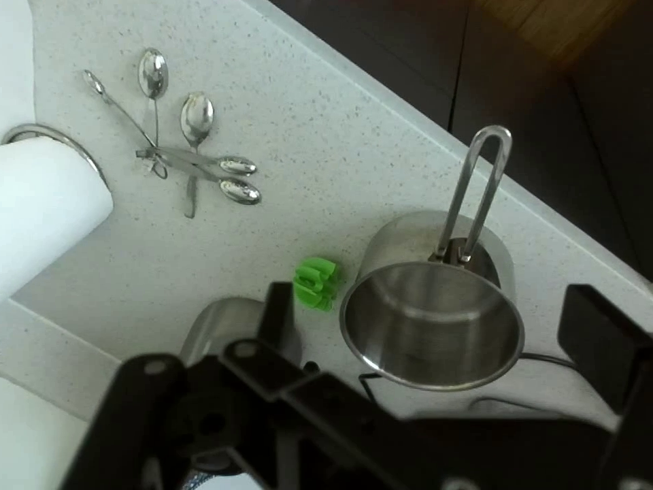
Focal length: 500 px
Operator: So how far away from us is point (215, 305) in this picture?
Robot: Along the camera's viewing axis, point (215, 305) is 65.0 cm out.
Operator: Determine whether point (395, 335) is positioned at a distance of less than 87 cm from the camera.
Robot: yes
Operator: Point (54, 471) is how far from point (215, 305)?
Robot: The segment joining point (215, 305) and point (54, 471) has a length of 32.8 cm.
Operator: Looking at this photo, is point (144, 35) or point (145, 143) farther from where the picture was taken?
Robot: Between point (144, 35) and point (145, 143), the greater distance from the camera belongs to point (145, 143).
